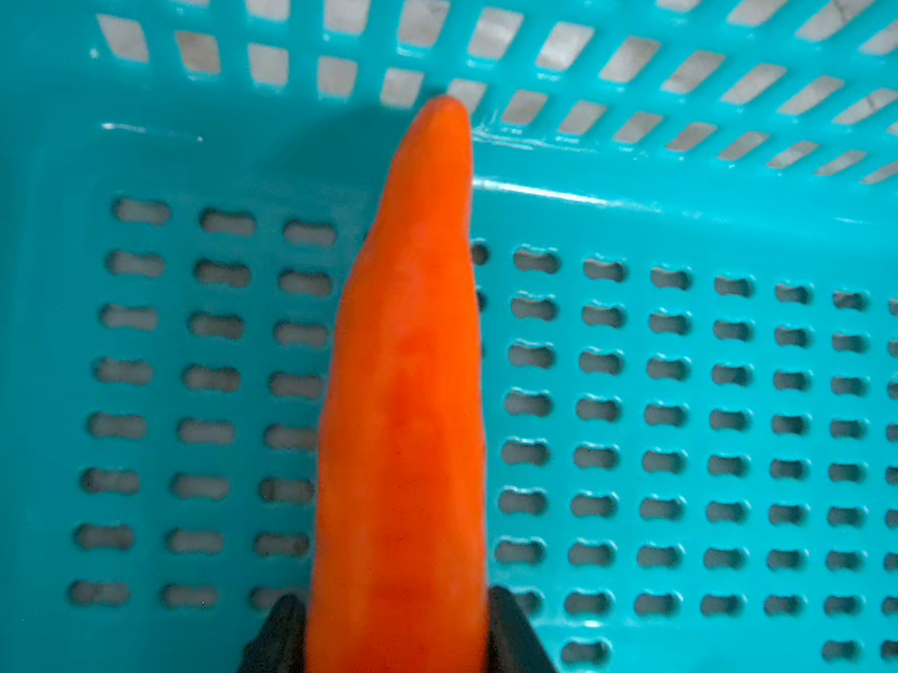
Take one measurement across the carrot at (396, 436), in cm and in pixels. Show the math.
Real size ≈ 2.4 cm
Edges: (320, 436), (484, 436)
Size in pixels = 484 − 320 = 164 px
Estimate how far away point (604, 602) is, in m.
0.130
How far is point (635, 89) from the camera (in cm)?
10.6
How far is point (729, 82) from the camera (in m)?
0.104
